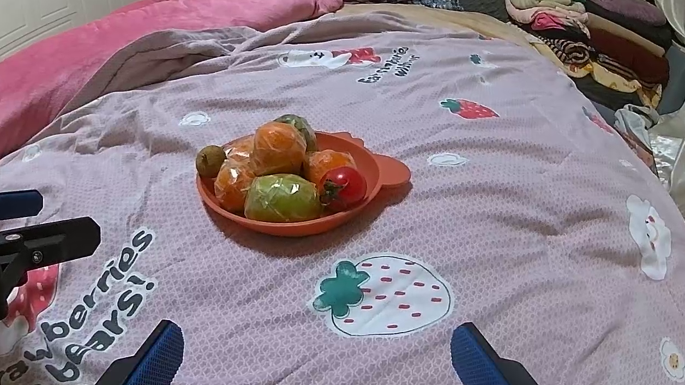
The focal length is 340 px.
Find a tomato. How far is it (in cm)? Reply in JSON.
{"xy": [342, 187], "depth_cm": 19.7}
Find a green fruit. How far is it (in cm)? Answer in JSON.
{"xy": [276, 197], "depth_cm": 20.3}
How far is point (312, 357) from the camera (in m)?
0.160
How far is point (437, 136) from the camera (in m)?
0.292
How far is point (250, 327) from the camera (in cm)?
17.7
